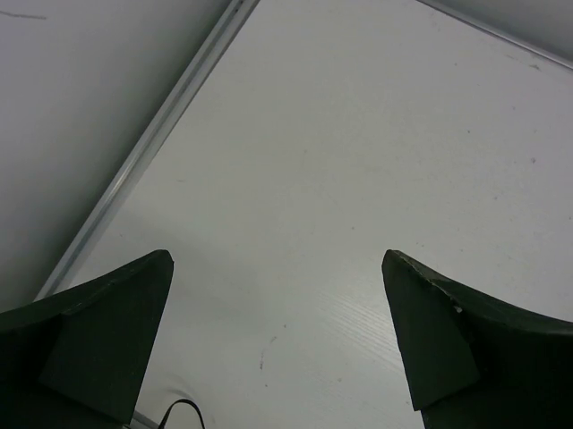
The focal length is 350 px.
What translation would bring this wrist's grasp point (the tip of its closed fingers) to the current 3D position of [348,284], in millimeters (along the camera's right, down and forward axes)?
(81, 66, 294)

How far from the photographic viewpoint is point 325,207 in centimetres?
46.4

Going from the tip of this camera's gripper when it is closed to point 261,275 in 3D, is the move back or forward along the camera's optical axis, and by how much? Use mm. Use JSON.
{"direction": "forward", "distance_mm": 294}

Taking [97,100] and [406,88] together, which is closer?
[97,100]

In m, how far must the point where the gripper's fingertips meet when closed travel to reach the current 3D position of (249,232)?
0.308

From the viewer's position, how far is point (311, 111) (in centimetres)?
49.2

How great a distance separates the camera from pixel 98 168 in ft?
1.713

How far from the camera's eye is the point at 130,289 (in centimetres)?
11.3

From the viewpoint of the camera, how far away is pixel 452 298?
0.090 meters

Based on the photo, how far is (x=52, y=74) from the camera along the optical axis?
0.392 m

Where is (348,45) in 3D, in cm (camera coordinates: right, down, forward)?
(8.9, -25.9, 51.6)

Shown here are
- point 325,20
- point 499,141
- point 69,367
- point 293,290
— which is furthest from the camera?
point 325,20

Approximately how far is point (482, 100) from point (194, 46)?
469 millimetres

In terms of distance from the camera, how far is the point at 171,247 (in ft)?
1.473

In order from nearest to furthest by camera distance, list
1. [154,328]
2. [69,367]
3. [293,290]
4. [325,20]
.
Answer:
1. [69,367]
2. [154,328]
3. [293,290]
4. [325,20]

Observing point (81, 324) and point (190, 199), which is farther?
point (190, 199)

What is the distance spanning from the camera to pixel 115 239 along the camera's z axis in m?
0.449

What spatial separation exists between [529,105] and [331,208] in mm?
333

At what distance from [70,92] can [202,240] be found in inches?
9.57

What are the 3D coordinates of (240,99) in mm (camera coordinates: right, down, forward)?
(-69, -170, 494)

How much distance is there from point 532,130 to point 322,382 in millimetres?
454

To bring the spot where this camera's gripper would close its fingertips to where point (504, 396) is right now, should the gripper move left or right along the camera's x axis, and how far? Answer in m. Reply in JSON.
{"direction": "right", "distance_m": 0.048}

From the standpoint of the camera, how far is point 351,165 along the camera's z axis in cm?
47.7

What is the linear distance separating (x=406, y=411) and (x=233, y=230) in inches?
12.01

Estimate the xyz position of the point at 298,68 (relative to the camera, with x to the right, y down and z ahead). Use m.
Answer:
(0.014, -0.220, 0.506)

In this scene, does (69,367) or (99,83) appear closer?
(69,367)

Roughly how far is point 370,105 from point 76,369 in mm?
486
